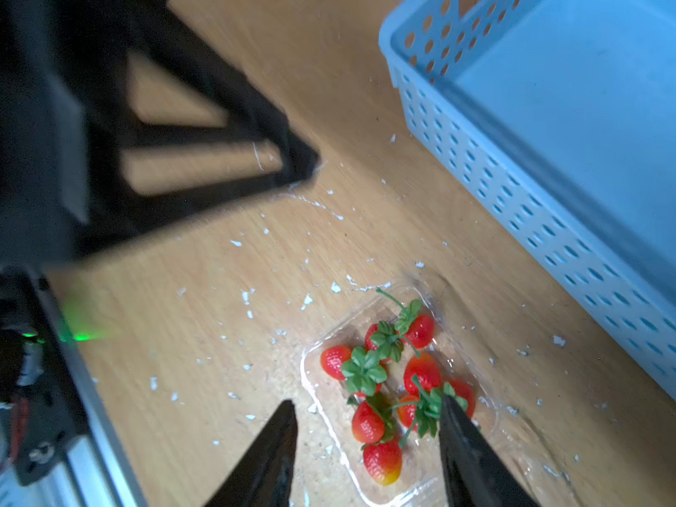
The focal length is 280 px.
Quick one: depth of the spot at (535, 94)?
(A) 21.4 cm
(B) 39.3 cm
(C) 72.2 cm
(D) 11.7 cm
A
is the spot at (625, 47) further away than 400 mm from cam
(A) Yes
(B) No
B
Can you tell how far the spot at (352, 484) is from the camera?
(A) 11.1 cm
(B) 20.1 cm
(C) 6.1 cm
B
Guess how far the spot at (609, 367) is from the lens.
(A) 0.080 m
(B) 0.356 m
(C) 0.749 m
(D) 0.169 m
D
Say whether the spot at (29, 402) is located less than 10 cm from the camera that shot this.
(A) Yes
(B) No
B
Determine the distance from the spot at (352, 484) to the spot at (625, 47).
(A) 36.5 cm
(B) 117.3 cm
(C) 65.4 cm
A
